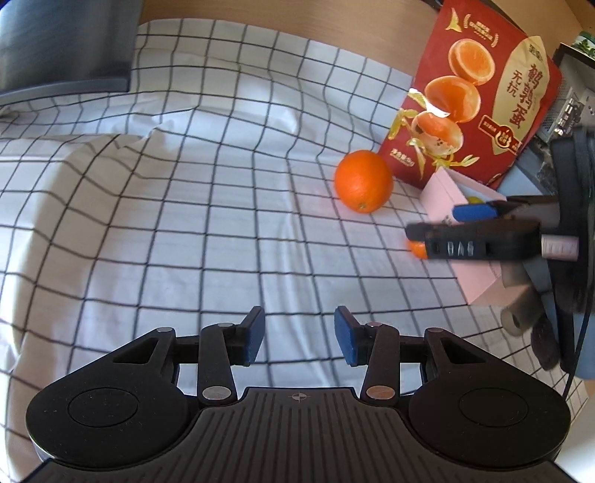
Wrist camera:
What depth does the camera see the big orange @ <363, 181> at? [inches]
About 11.2 inches from the camera.
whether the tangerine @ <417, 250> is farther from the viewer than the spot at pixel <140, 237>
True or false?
True
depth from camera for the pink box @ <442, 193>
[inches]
13.9 inches.
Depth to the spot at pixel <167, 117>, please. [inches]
11.9 inches, roughly.
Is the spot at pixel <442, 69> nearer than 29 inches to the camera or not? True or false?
True
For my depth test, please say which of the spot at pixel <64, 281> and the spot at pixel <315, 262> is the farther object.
The spot at pixel <315, 262>, it's more distant.
